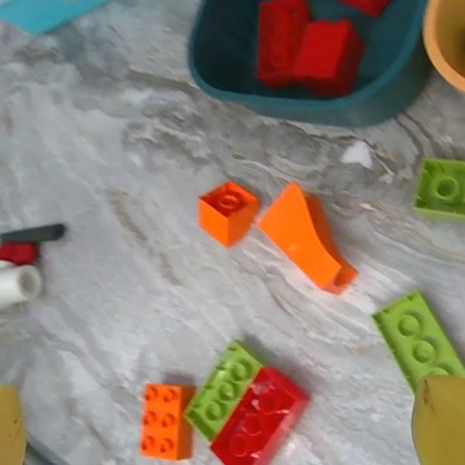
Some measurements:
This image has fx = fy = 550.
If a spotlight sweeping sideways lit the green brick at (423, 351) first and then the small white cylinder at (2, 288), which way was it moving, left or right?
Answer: Left
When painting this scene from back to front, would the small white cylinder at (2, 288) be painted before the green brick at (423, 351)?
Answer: Yes
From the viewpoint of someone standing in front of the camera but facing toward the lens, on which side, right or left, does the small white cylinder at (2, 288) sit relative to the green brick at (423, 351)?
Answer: Right
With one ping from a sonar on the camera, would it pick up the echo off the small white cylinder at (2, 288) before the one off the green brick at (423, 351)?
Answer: No
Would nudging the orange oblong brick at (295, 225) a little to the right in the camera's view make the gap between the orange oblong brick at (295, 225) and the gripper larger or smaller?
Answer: Larger
